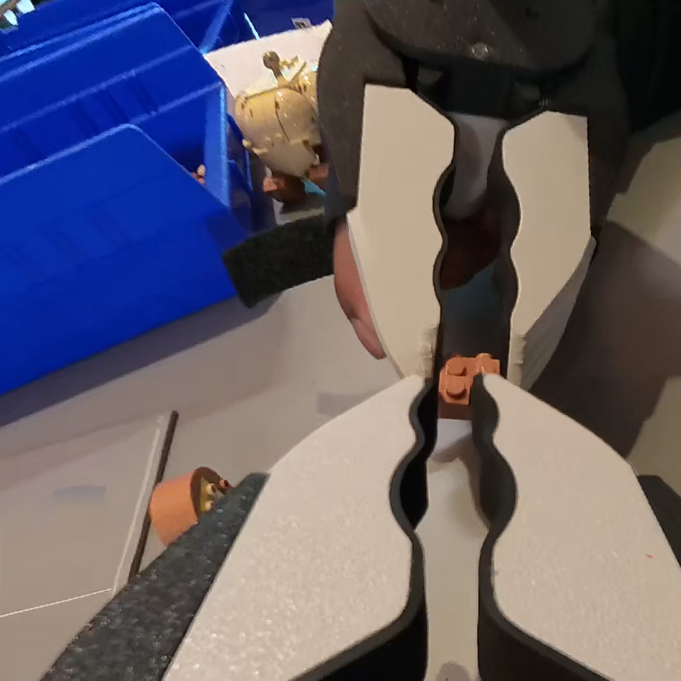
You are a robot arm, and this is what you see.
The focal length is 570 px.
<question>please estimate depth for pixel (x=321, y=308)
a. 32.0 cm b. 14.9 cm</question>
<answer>a. 32.0 cm</answer>
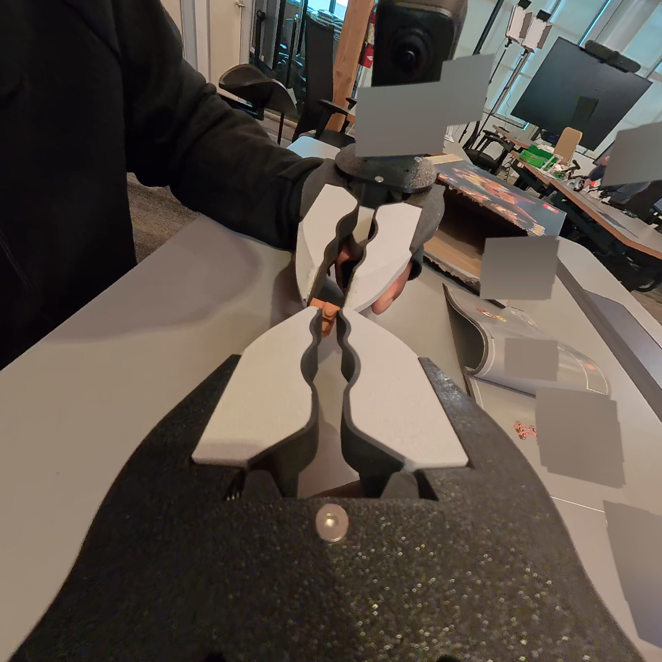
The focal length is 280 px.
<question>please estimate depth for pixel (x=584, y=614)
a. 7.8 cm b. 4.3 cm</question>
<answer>b. 4.3 cm</answer>
